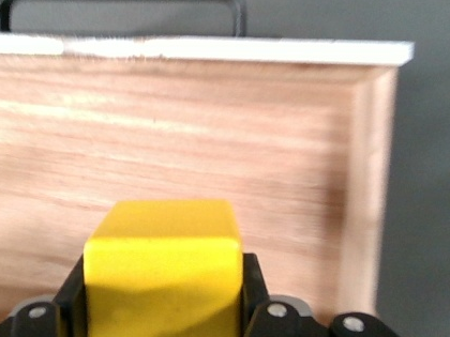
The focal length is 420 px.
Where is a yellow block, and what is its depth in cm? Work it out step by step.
Pixel: (164, 269)
Edge pixels: (87, 292), (239, 292)
Size in the image = 239 - 87 = 152 px
Real size ≈ 4.7 cm
Distance = focal length · real size / size in the image = 420 · 4.7 / 152 = 13.0 cm
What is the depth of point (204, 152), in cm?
29.2
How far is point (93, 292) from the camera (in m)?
0.129
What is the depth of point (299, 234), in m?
0.293
